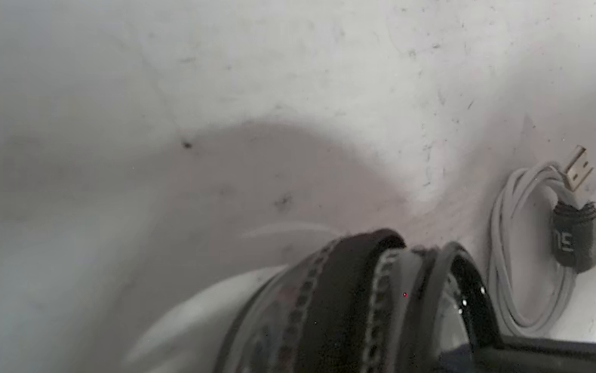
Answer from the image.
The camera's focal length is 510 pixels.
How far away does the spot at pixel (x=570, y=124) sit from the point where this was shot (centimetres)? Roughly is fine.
21 centimetres
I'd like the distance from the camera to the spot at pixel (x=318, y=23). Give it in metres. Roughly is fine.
0.11 metres
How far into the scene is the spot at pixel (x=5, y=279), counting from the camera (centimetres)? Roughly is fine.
8 centimetres
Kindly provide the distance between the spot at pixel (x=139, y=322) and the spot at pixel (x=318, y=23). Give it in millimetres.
64 millimetres
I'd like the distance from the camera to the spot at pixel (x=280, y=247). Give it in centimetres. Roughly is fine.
11 centimetres
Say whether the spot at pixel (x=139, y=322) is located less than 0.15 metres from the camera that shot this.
yes
